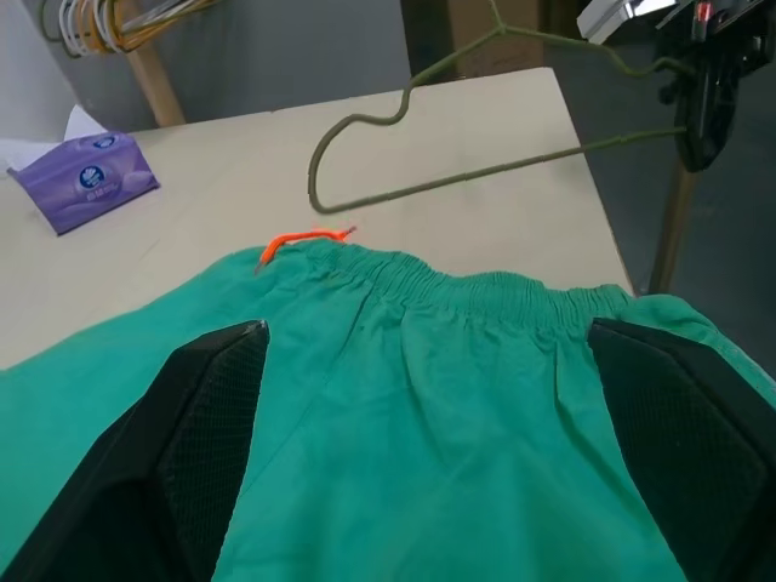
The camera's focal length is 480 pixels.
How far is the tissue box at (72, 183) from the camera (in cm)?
48.0
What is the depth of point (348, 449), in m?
0.199
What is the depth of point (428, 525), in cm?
16.8
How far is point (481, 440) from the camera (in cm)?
18.7
